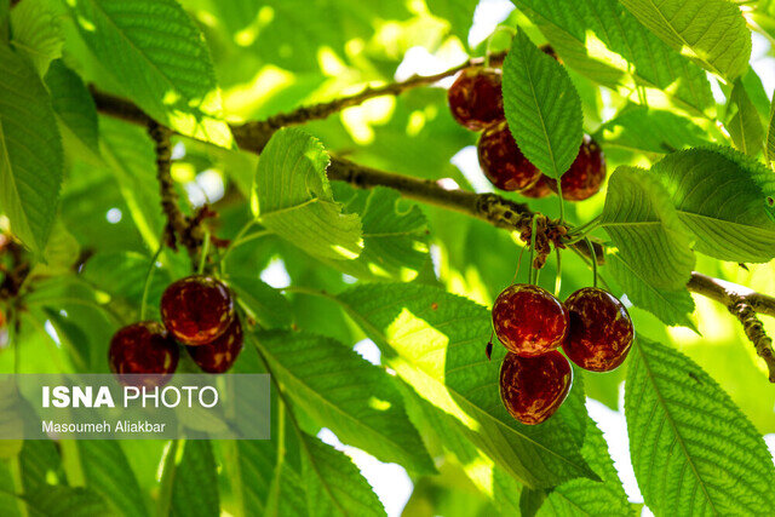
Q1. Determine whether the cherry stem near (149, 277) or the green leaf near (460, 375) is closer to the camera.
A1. the green leaf

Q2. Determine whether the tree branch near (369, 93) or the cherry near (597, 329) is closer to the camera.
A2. the cherry

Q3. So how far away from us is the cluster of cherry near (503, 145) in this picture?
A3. 35.0 cm

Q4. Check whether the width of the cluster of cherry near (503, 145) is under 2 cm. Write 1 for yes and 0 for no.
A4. 0

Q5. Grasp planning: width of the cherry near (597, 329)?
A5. 2.1 cm

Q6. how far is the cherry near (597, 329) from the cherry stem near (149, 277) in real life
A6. 15.2 cm

